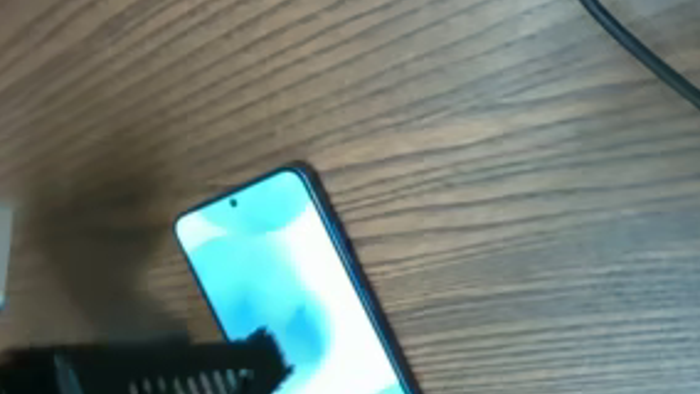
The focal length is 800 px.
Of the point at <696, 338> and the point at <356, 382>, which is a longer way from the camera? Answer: the point at <356, 382>
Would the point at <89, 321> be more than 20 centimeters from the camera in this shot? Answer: yes
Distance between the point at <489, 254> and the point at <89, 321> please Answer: 21.1 centimeters
